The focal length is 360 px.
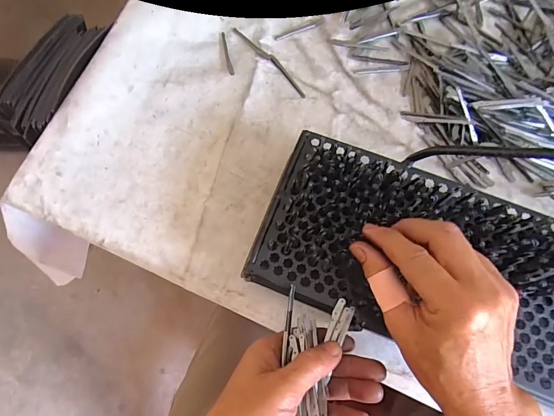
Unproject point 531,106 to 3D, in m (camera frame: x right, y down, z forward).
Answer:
(0.271, -0.109, 0.413)

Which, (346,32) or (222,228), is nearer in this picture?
(222,228)

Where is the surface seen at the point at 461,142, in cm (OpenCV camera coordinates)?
(19.8, -7.1, 41.0)

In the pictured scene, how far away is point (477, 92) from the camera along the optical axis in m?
0.428

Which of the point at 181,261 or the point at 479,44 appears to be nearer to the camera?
the point at 181,261

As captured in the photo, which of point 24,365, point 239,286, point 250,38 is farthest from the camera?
point 24,365

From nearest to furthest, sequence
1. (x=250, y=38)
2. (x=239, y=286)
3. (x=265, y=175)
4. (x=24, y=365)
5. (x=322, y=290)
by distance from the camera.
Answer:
(x=322, y=290), (x=239, y=286), (x=265, y=175), (x=250, y=38), (x=24, y=365)

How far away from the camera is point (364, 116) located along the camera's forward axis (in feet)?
1.379

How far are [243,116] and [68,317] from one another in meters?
0.793

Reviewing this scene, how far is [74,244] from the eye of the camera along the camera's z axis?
48.6 centimetres

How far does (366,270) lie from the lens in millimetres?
259

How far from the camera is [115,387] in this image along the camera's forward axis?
2.755 feet

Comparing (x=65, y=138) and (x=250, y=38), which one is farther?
(x=250, y=38)

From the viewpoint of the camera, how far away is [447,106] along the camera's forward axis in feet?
1.366

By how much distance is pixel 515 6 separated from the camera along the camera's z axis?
0.480 metres

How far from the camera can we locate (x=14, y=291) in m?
0.890

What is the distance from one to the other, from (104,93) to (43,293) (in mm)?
734

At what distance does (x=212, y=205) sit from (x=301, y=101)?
0.530 ft

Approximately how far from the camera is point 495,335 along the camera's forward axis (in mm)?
218

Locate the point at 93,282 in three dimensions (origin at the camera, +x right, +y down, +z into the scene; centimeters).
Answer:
(-48.7, 19.7, 91.1)

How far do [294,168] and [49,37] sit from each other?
35.3 cm

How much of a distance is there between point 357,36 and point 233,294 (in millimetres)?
345

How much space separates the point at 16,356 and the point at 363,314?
3.137 ft
